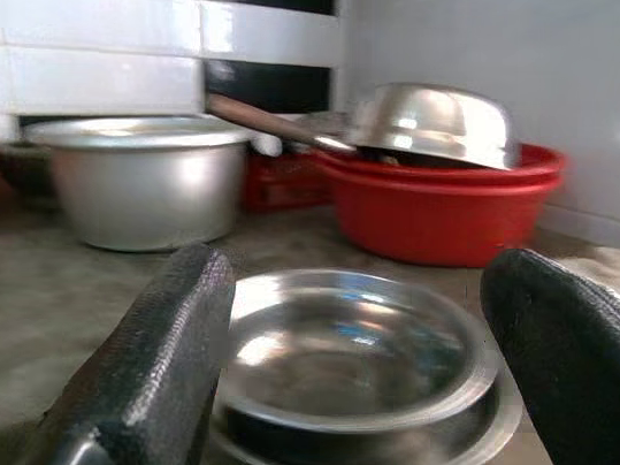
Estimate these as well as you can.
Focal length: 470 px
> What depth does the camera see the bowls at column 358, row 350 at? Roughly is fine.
approx. 29 cm
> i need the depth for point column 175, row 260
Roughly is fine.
approx. 9 cm
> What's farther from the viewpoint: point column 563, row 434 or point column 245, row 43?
point column 245, row 43
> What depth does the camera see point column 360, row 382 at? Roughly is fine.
approx. 28 cm
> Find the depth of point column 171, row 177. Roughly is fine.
approx. 45 cm
